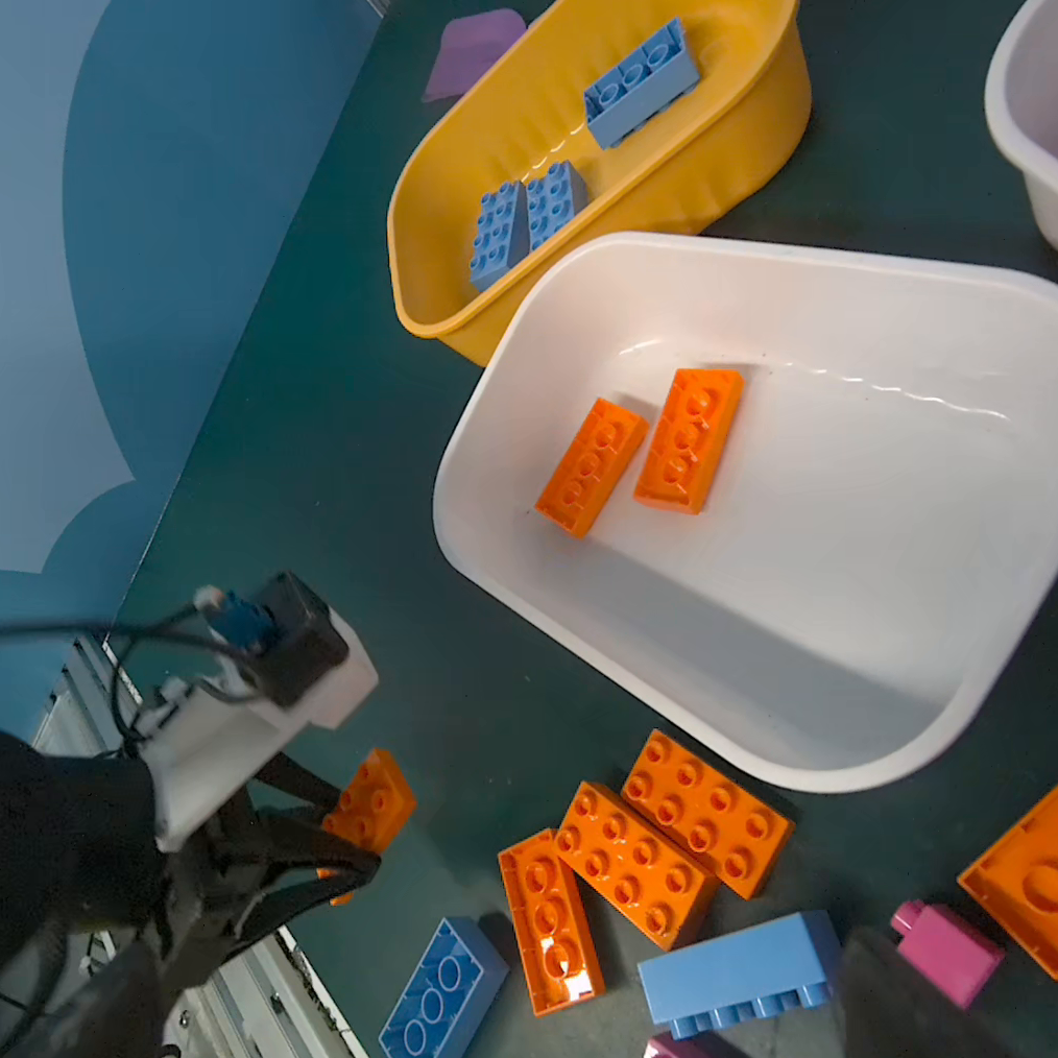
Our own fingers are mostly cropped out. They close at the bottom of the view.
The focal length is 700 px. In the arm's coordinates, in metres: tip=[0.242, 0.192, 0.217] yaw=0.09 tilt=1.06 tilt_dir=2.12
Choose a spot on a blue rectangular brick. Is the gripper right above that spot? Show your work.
Blue rectangular brick: pixel (761, 971)
Where the gripper would land: (849, 941)
Offset right in the picture: about -0.023 m
Offset up in the picture: about -0.008 m
Picture right, in the arm's axes = (cos(yaw), sin(yaw)) = (cos(0.09), sin(0.09)) = (0.996, 0.090)
Picture up, in the arm's axes = (-sin(yaw), cos(yaw)) = (-0.090, 0.996)
Move = offset right * picture right + offset up * picture up = -0.023 * (0.996, 0.090) + (-0.008) * (-0.090, 0.996) = (-0.022, -0.010) m
Target = tip + move = (0.242, 0.192) + (-0.022, -0.010) = (0.220, 0.182) m
Length of the move = sqrt((-0.022)^2 + (-0.010)^2) = 0.024 m
Lined up (within 0.02 m)? 0.024 >= 0.02, so no
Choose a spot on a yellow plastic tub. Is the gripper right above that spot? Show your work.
Yellow plastic tub: pixel (712, 149)
Where the gripper would land: (849, 941)
Offset right in the picture: about 0.017 m, after correcting for the viewing angle (in raw pixels, the point is left of the landing spot)
Offset up in the picture: about 0.312 m
Picture right, in the arm's axes = (cos(yaw), sin(yaw)) = (cos(0.09), sin(0.09)) = (0.996, 0.090)
Picture up, in the arm's axes = (-sin(yaw), cos(yaw)) = (-0.090, 0.996)
Move = offset right * picture right + offset up * picture up = 0.017 * (0.996, 0.090) + 0.312 * (-0.090, 0.996) = (-0.011, 0.312) m
Target = tip + move = (0.242, 0.192) + (-0.011, 0.312) = (0.231, 0.504) m
Length of the move = sqrt((-0.011)^2 + 0.312^2) = 0.312 m
Lined up (within 0.02 m)? 0.312 >= 0.02, so no
